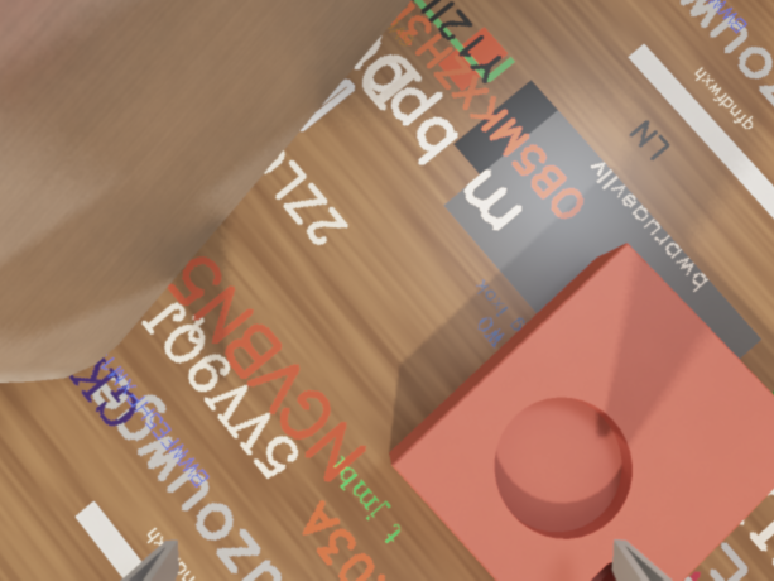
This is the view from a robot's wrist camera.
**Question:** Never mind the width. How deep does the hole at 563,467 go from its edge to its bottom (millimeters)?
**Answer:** around 8 mm

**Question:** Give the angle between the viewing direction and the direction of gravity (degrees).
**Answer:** around 6°

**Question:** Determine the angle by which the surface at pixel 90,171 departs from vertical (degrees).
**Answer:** around 0°

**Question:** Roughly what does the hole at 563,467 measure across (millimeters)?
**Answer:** around 35 mm

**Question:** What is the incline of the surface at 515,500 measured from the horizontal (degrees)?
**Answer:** around 0°

